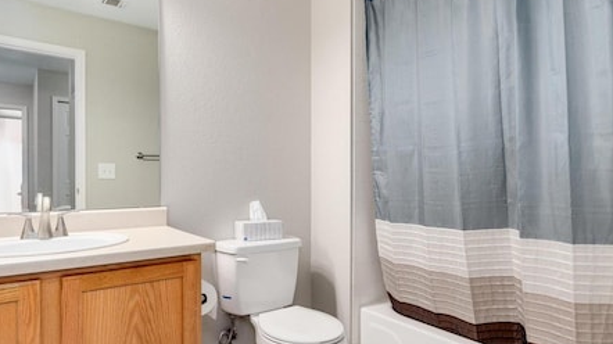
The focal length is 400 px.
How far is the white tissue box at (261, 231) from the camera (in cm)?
194.4
